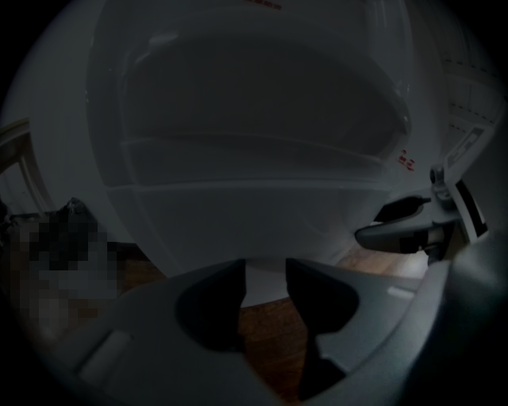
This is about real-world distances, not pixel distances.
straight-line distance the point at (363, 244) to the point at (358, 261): 46.2 cm
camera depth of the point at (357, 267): 36.6 cm
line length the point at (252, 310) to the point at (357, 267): 44.5 cm
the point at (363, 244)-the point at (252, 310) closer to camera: The point at (363, 244)
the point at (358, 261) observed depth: 38.9 cm
